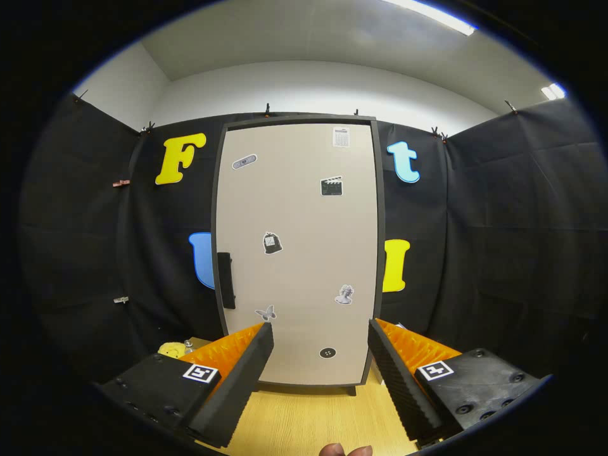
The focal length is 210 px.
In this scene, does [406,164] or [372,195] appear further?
[406,164]

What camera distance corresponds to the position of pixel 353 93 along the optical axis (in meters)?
0.920

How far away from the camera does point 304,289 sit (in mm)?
380

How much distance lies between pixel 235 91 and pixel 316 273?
1.195 metres

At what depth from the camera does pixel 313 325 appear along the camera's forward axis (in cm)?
37.8

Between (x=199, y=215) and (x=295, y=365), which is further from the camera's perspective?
(x=199, y=215)

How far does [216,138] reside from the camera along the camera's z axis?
84.4 centimetres

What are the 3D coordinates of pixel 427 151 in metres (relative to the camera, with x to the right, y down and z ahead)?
(0.653, -0.490, 0.908)

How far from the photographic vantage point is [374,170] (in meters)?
0.370

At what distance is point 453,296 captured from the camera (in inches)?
31.02

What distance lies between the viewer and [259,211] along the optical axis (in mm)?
394

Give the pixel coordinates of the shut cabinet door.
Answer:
(298,253)

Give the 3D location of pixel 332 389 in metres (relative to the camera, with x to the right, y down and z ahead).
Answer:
(0.079, 0.611, 0.479)

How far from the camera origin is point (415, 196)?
89.4 centimetres

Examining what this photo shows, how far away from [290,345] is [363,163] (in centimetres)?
46.2

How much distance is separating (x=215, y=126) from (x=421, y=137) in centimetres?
108.4

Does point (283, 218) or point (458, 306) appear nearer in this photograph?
point (283, 218)

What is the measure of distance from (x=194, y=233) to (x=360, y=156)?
2.512 feet
